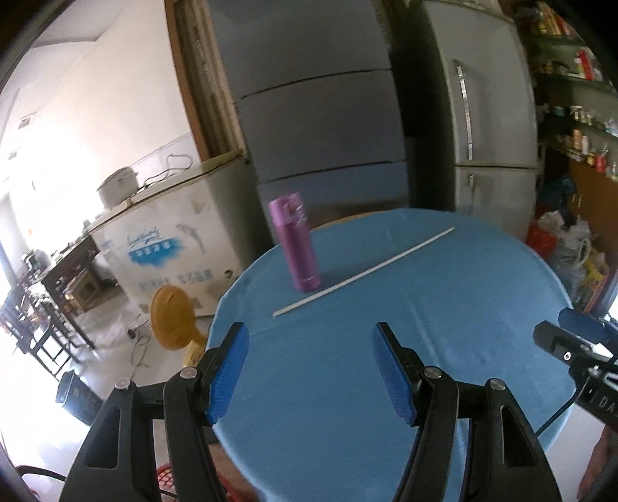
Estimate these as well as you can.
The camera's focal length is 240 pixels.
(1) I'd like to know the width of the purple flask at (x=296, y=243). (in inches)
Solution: 2.4 inches
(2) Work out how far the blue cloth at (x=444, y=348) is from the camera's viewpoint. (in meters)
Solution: 0.330 meters
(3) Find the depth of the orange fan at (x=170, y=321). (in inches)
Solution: 37.9 inches
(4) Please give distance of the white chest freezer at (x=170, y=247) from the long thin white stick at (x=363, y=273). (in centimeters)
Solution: 101.0 centimeters
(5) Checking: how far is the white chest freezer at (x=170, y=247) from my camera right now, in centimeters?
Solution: 107.8 centimeters
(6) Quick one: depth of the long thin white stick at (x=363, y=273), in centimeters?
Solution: 53.4 centimeters
